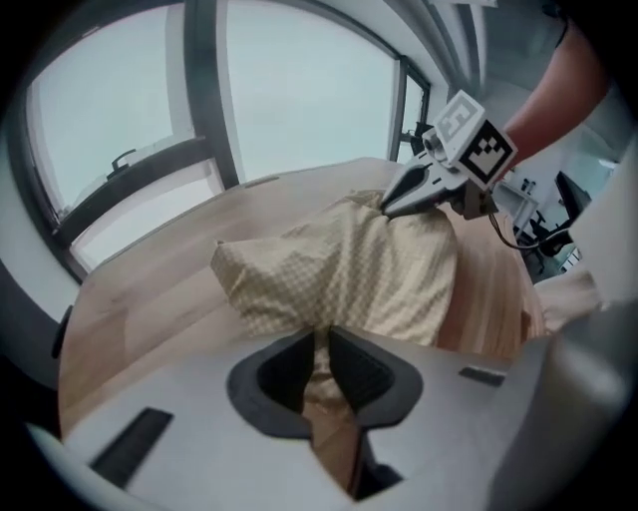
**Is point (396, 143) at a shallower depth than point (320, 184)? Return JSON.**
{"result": false}

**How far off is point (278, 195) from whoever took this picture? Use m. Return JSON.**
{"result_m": 0.346}

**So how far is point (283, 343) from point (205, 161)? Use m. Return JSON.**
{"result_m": 0.780}

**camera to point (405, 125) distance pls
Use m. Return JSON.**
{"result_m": 1.317}

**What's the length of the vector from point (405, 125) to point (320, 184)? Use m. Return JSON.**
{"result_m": 1.924}

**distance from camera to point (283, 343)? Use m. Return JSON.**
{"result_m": 0.080}

